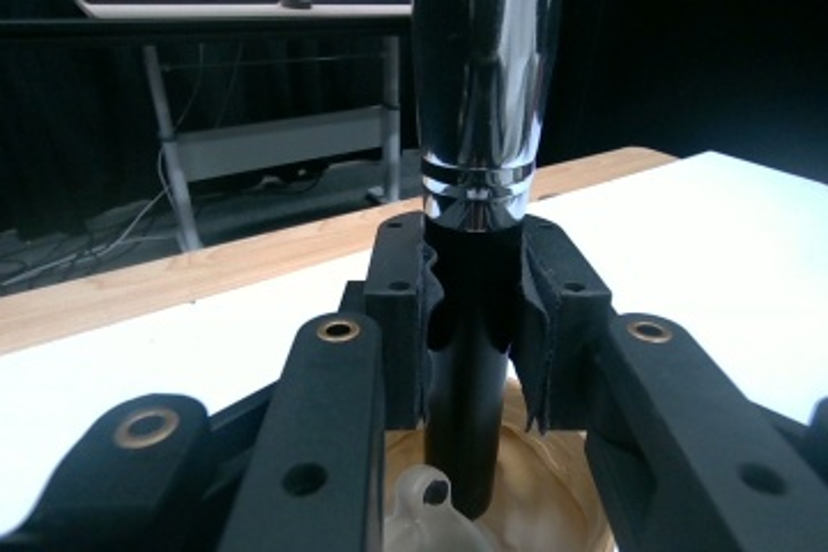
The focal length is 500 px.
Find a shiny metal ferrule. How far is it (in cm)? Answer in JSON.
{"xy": [484, 42], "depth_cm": 7.2}
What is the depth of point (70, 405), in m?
0.23
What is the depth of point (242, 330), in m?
0.28
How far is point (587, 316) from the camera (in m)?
0.08
